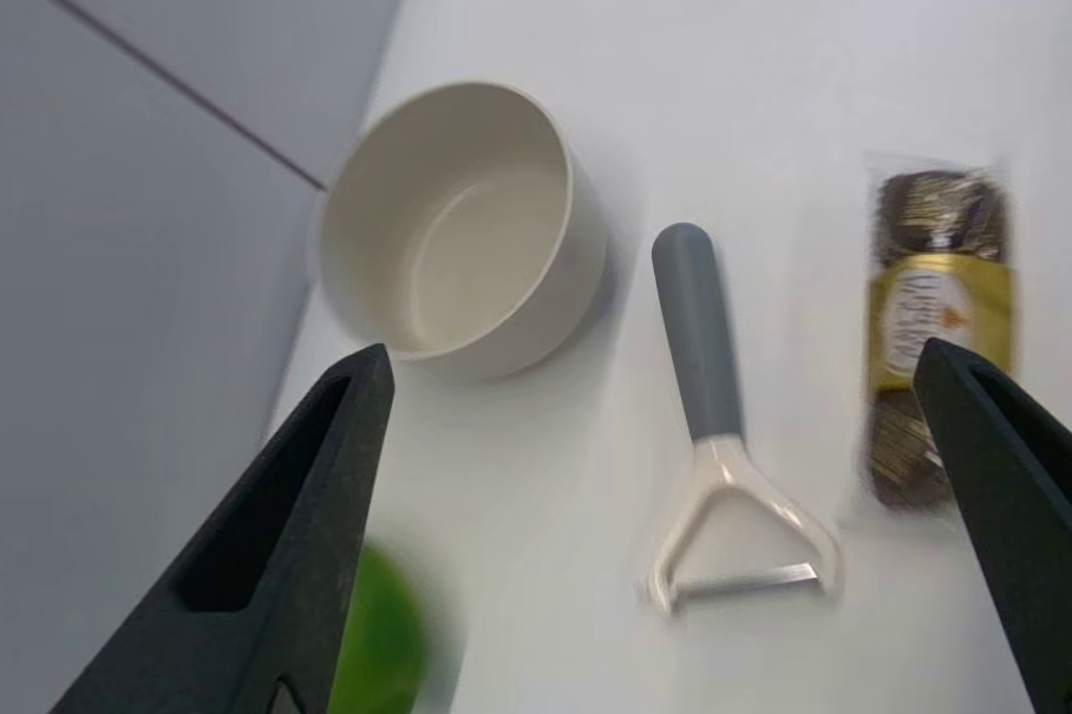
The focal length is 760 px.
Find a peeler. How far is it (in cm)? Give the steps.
Position in the image: (691, 292)
Endpoints: (693, 226), (746, 591)
Span in the image = √((746 - 693)² + (591 - 226)²) = 369 px
True span ≈ 14.1 cm
Depth = focal length × true span / span in the image = 760 × 14.1 / 369 = 29.0 cm
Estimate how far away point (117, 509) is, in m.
0.31
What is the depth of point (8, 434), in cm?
27.0
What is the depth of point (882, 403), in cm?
24.9
